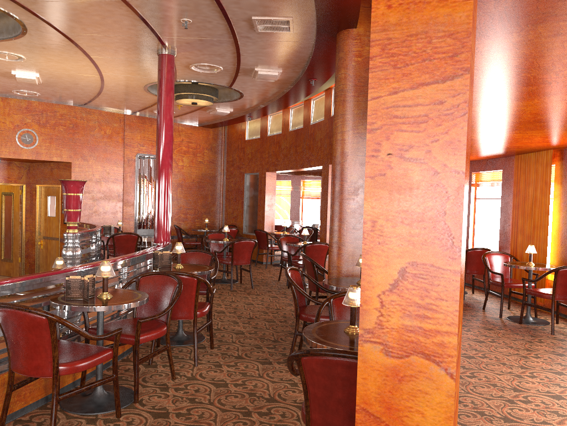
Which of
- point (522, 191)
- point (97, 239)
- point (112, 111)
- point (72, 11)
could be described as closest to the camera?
point (72, 11)

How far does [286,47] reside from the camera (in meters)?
5.73

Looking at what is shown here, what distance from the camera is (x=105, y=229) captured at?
352 inches

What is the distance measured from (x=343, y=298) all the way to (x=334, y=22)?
2.79 meters

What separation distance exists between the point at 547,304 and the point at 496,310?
735 mm

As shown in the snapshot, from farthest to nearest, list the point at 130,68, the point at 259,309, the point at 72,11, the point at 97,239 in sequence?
the point at 97,239
the point at 130,68
the point at 259,309
the point at 72,11

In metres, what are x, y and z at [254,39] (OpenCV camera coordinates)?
(-0.32, -2.01, 5.48)

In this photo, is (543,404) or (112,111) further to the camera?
(112,111)

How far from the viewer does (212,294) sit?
14.3 feet

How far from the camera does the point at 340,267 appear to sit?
196 inches

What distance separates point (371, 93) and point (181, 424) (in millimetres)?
2523

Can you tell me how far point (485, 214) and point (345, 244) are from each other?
468cm

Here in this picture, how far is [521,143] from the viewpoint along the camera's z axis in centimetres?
622

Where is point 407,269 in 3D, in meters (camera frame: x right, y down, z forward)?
(0.34, 0.14, 1.35)

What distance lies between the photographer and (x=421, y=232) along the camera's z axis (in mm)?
1329

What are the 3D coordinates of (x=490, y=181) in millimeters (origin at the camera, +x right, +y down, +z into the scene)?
(3568, -656, 8449)

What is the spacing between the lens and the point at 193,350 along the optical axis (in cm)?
460

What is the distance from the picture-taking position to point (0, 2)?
183 inches

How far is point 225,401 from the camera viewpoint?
11.3ft

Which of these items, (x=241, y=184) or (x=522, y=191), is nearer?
(x=522, y=191)

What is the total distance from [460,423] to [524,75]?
7.44 ft

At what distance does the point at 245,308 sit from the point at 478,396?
134 inches

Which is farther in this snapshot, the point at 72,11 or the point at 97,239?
the point at 97,239
